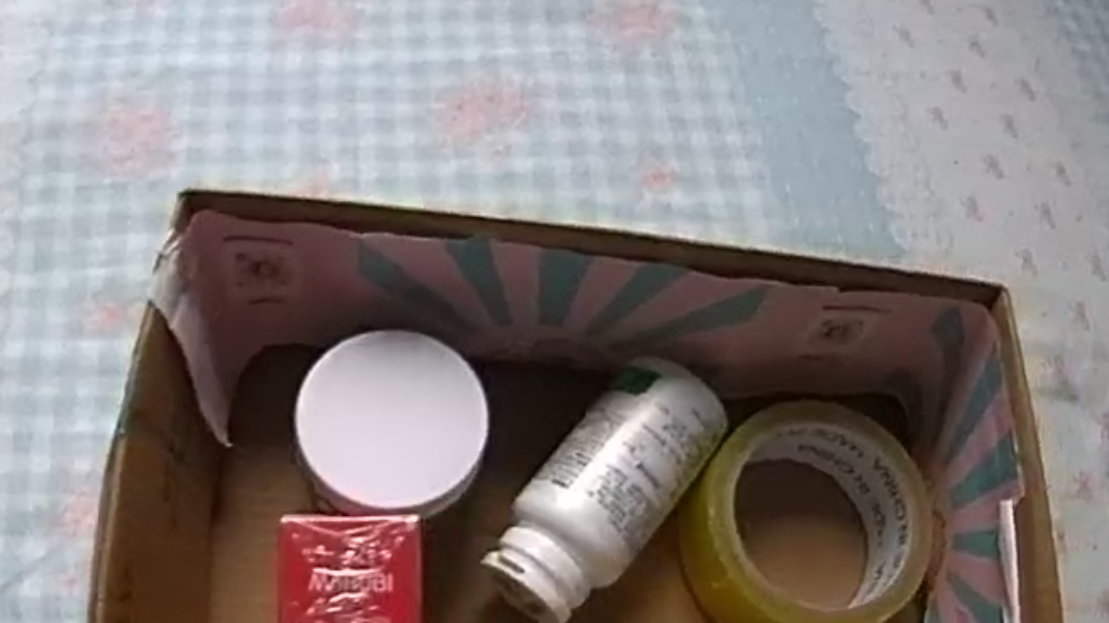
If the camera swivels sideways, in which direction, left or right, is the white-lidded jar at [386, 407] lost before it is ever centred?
right
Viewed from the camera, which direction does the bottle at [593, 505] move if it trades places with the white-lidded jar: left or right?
left
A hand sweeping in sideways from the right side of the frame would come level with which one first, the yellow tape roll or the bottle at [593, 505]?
the yellow tape roll
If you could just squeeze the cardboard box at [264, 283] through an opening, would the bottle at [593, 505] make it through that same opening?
yes
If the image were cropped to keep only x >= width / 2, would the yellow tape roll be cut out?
no
